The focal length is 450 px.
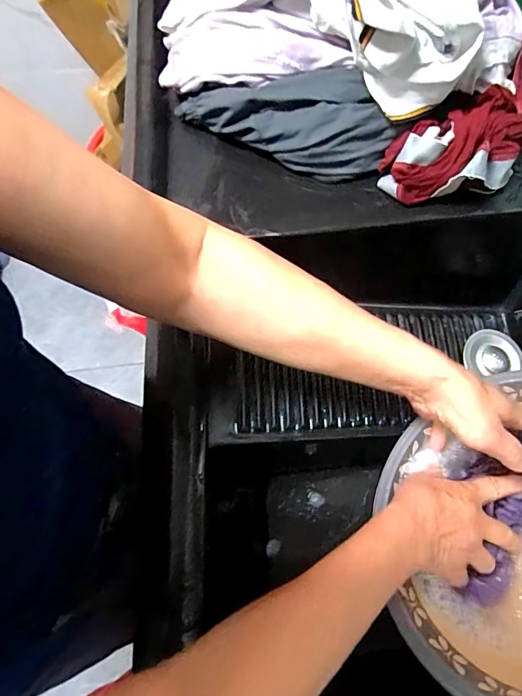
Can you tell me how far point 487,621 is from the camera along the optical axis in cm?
40.4

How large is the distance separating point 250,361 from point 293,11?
1.089 feet

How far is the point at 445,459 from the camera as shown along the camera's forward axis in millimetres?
461

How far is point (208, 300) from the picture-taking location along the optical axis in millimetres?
364

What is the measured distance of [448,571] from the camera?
1.279ft

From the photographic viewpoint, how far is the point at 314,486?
603mm

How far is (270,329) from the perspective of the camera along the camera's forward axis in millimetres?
368

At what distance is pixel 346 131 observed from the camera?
16.98 inches

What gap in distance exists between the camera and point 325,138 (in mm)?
437

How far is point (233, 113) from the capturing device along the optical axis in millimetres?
465

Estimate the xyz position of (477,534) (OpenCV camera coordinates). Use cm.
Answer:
(21.4, 18.4, 39.2)

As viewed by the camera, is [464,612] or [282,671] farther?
[464,612]

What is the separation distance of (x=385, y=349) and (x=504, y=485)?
0.216 metres

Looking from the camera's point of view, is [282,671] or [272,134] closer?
[282,671]

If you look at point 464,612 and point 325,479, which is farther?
point 325,479

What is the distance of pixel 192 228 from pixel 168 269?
3.8cm

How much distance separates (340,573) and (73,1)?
1.386 metres

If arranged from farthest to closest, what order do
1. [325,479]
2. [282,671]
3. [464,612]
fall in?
1. [325,479]
2. [464,612]
3. [282,671]

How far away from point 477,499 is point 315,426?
186mm

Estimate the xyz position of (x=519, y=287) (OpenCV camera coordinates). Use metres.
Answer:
(0.337, -0.077, 0.517)

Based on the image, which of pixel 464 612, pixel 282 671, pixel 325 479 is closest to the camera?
pixel 282 671

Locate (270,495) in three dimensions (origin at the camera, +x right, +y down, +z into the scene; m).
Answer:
(0.025, 0.203, 0.615)

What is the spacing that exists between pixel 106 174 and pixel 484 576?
49.3 cm
